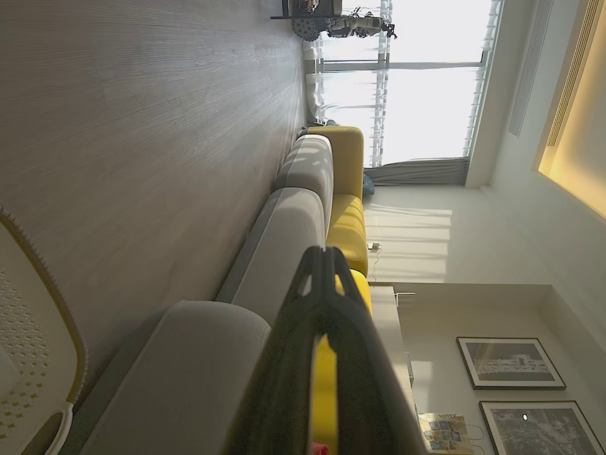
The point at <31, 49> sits 0.49 m from the camera.
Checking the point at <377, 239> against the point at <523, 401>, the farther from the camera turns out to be the point at <377, 239>.
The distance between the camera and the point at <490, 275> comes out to 2.53 m.
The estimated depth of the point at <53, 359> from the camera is 0.41 m.
